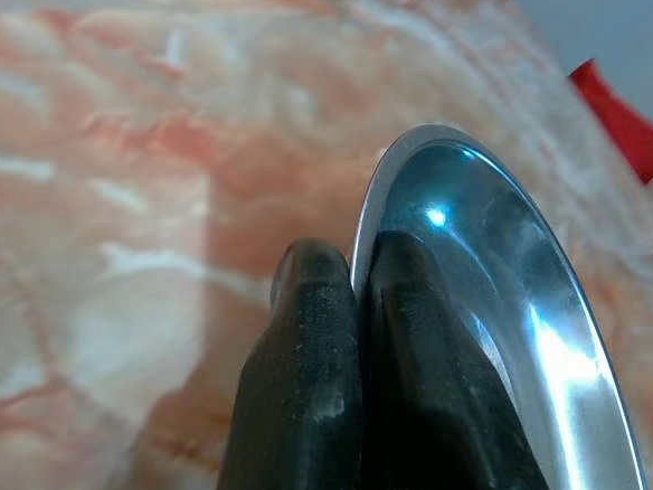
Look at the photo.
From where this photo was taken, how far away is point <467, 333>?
about 6.9cm
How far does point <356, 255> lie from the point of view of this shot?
about 8.9cm
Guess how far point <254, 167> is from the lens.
about 21.4cm
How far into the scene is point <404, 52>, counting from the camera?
about 38.1cm
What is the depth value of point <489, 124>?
about 39.1cm
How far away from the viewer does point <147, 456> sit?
about 12.9cm
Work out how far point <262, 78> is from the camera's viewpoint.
about 25.5cm
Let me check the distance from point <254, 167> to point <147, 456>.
about 13.1cm
